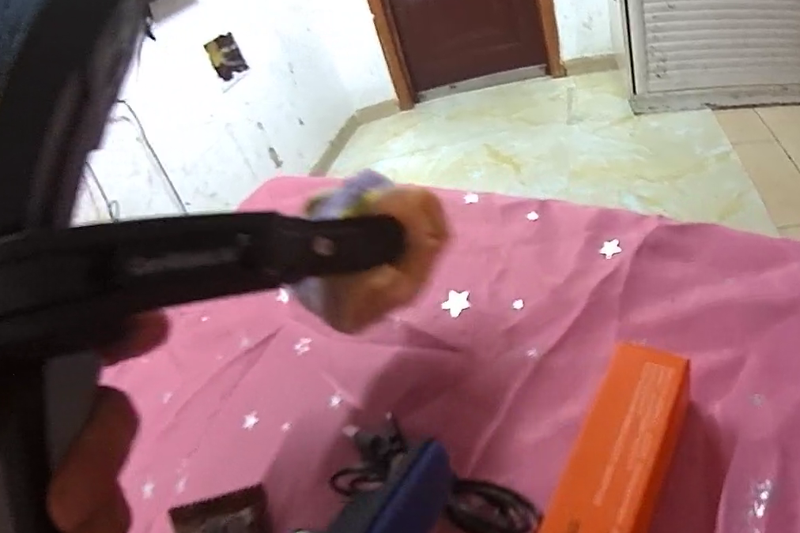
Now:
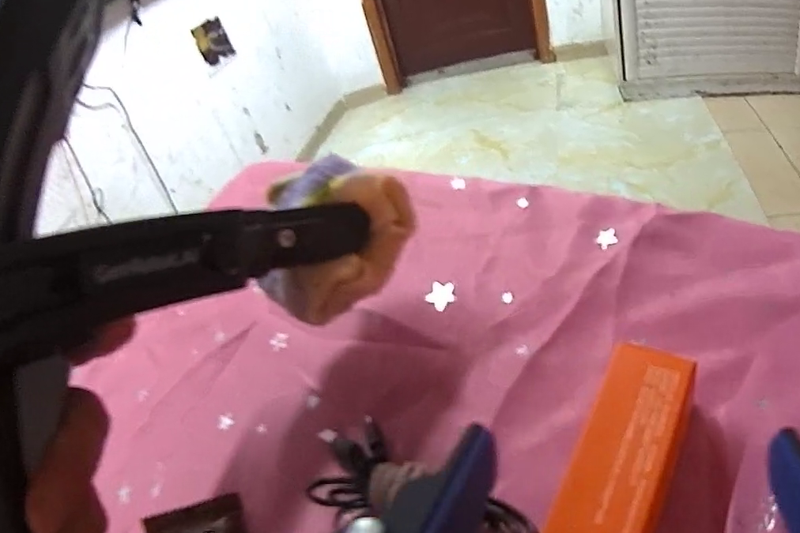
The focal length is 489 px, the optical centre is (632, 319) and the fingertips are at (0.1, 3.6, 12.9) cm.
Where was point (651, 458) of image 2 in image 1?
[646, 446]
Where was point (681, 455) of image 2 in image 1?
[678, 445]
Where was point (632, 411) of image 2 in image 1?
[629, 404]
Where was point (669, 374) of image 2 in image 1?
[664, 370]
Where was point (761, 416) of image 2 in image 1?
[755, 411]
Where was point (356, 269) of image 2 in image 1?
[390, 279]
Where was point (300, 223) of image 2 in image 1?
[337, 233]
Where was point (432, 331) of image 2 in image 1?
[447, 335]
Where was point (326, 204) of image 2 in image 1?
[362, 215]
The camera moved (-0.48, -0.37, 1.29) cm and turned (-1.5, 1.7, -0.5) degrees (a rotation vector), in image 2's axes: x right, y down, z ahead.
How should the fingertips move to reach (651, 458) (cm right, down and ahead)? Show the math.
Same point in image 1: (646, 446)
Lens distortion: small
With the camera's turn undone = (646, 446) rotated by (1.5, -1.7, 0.5) degrees = (630, 432)
Disparity in y = 432 - 458 = -26 px
Pixels from centre = 432 - 319 = 113 px
Depth = (focal length * move down - pixels from centre * move ahead) / disparity = (489 * (-0.37) - 113 * 1.29) / (-26) = (-180.93 - 145.77) / (-26) = -326.7 / (-26) = 12.6 cm
Right of the camera = (x - centre x) * depth / focal length = (651 - 632) * 12.6 / 489 = 0.5 cm
Down from the camera = (y - centre y) * depth / focal length = (458 - 319) * 12.6 / 489 = 3.6 cm
Offset = (right, down, depth) - fingertips = (0.5, 3.6, 12.6) - (0.1, 3.6, 12.9) = (0.4, 0.0, -0.3) cm
Between the fingers? yes
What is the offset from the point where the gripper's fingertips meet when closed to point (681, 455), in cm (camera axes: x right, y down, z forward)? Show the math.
Same point in image 1: (678, 445)
Lens distortion: small
With the camera's turn undone = (678, 445) rotated by (1.5, -1.7, 0.5) degrees = (662, 431)
Disparity in y = 431 - 455 = -24 px
Pixels from centre = 431 - 319 = 112 px
Depth = (focal length * move down - pixels from centre * move ahead) / disparity = (489 * (-0.37) - 112 * 1.29) / (-24) = (-180.93 - 144.48) / (-24) = -325.41 / (-24) = 13.6 cm
Right of the camera ≈ 1.4 cm
Down from the camera ≈ 3.9 cm
Offset = (right, down, depth) - fingertips = (1.4, 3.9, 13.6) - (0.1, 3.6, 12.9) = (1.3, 0.3, 0.7) cm
Between the fingers? yes
